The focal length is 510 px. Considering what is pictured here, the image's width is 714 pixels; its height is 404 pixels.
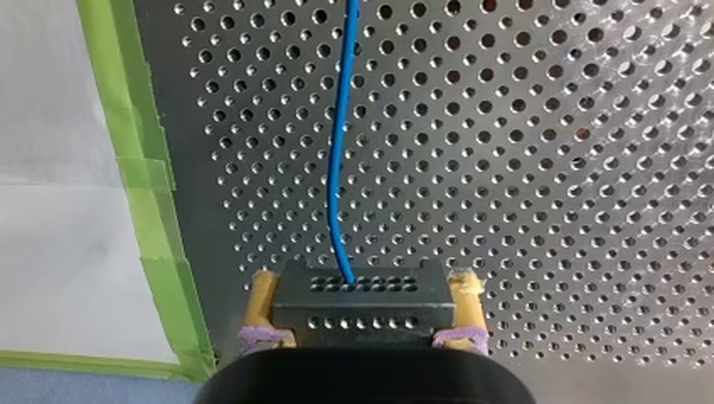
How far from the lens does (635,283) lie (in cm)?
36.9

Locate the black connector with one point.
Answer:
(362,307)

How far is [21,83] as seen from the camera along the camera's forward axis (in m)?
0.354

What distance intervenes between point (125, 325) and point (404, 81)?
0.333 metres

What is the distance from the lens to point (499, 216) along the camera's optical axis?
359 mm

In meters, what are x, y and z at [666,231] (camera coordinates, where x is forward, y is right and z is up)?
(0.344, 0.208, -0.010)

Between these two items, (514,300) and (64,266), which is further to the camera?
(64,266)

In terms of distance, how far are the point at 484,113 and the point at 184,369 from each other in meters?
0.367

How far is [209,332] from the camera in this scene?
1.514 ft

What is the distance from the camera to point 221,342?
0.465 m

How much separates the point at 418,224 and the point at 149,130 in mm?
203

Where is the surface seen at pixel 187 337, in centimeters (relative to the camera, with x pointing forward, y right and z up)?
(46.5, -15.7, -11.1)

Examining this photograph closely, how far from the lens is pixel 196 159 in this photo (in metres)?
0.372

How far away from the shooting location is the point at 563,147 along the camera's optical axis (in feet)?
1.069

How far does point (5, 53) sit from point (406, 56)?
0.891ft

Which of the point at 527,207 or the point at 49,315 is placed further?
the point at 49,315

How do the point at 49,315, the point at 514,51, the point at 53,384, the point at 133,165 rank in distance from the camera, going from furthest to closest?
1. the point at 53,384
2. the point at 49,315
3. the point at 133,165
4. the point at 514,51

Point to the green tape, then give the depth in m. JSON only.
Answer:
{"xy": [145, 192], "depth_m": 0.386}

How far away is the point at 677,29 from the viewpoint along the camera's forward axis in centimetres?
27.7
